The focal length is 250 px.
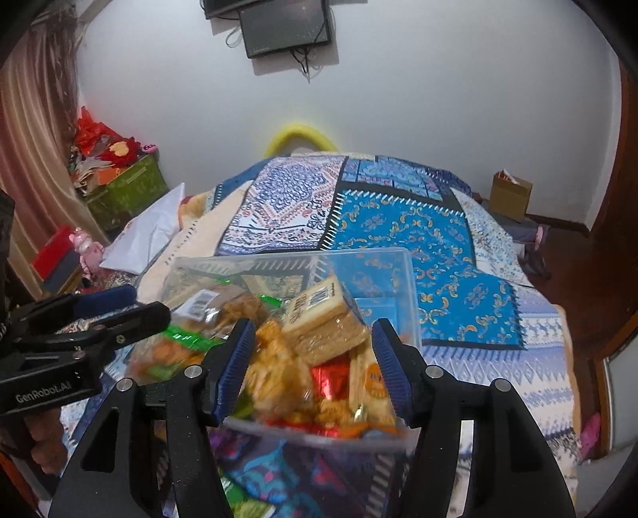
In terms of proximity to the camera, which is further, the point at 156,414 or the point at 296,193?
the point at 296,193

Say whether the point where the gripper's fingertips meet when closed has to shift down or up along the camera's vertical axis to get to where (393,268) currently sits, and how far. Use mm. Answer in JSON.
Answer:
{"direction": "up", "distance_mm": 33}

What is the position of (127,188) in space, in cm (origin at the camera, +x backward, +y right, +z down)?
(-111.5, -109.8, -45.0)

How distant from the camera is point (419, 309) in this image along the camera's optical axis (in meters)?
0.236

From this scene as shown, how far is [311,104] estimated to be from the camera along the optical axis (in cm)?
100.7

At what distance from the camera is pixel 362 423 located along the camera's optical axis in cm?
15.9

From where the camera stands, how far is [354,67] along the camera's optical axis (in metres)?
0.834

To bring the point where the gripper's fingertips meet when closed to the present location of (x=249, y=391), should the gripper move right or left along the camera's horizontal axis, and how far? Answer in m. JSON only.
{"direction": "left", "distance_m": 0.049}

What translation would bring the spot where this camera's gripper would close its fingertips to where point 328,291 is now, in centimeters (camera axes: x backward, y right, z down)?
(-7.7, 1.3, -1.4)

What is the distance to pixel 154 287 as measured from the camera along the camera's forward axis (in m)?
0.352

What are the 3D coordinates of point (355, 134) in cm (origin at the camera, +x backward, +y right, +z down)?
(-108.6, 21.2, -63.8)

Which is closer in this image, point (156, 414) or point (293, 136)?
point (156, 414)

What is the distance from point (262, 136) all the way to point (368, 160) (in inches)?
35.73

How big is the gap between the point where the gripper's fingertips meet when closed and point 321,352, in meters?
0.056

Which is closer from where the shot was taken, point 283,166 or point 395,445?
point 395,445

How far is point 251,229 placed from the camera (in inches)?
15.29

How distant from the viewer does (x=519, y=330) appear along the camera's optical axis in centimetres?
20.2

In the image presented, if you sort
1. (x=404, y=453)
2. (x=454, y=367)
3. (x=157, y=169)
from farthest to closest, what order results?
(x=157, y=169) > (x=454, y=367) > (x=404, y=453)

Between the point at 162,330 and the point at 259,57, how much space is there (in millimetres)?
1266

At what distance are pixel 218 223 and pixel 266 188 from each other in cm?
10.7

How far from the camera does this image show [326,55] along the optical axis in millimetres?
813

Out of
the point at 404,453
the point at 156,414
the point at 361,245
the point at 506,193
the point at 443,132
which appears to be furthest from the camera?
the point at 443,132

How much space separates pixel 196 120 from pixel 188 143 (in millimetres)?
169

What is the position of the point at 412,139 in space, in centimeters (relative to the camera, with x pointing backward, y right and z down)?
(-103.1, 49.6, -61.3)

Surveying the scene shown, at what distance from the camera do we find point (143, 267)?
674mm

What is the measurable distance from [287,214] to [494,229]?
36.5 cm

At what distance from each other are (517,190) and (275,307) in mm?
1132
